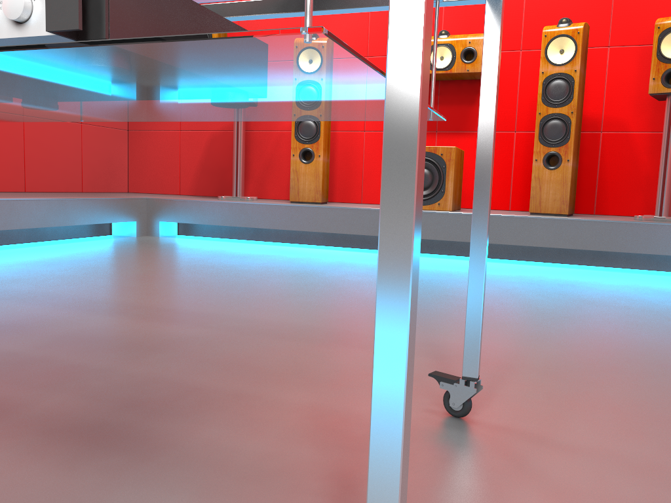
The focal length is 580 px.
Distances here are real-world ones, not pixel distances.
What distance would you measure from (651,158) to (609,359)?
2.58 meters

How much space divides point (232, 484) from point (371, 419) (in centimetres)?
37

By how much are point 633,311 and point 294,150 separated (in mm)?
2264

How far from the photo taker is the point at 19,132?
3.74m

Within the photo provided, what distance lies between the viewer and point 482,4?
145 inches

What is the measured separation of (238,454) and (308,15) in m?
0.59

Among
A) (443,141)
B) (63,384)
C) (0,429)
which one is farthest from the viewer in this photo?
(443,141)

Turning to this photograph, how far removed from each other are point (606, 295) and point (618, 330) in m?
0.61

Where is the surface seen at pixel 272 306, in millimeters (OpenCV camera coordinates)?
(-190, 166, 1746)

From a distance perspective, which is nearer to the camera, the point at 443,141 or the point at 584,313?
the point at 584,313

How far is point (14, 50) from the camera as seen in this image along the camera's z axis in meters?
0.51

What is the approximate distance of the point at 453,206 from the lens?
10.8 ft

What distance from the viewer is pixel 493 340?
145cm

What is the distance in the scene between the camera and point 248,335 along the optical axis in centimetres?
141

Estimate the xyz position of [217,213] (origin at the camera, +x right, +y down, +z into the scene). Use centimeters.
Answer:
(-72, -23, 357)

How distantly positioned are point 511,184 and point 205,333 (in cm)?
279

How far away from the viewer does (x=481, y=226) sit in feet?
2.91

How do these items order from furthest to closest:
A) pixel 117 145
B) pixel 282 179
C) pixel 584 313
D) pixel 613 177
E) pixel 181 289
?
pixel 117 145
pixel 282 179
pixel 613 177
pixel 181 289
pixel 584 313

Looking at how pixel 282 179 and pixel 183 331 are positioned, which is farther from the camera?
pixel 282 179

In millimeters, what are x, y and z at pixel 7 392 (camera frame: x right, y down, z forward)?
(-554, 239, 982)

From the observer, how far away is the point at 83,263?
247 centimetres

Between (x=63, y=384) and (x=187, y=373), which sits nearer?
(x=63, y=384)

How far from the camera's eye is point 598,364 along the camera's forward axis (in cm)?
128
